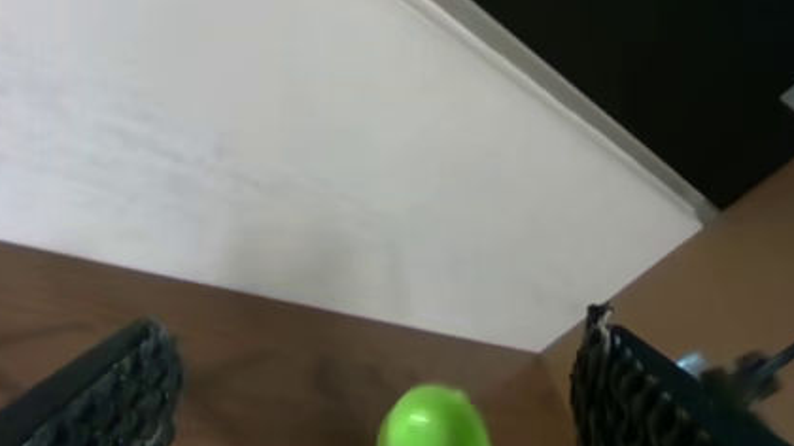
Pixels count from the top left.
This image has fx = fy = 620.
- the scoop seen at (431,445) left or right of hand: right
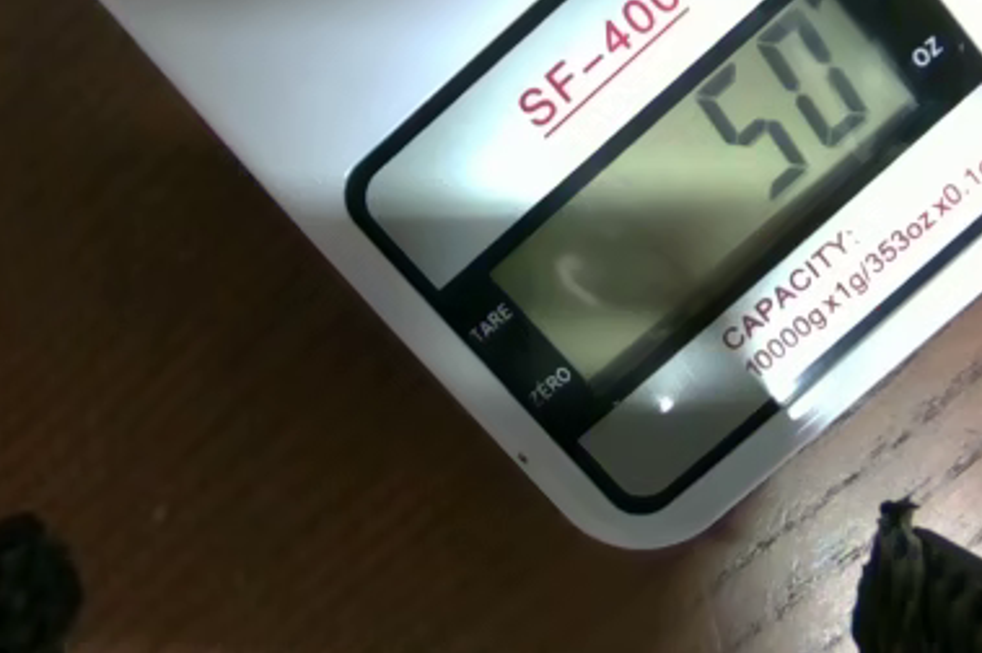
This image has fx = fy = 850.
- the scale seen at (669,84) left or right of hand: right
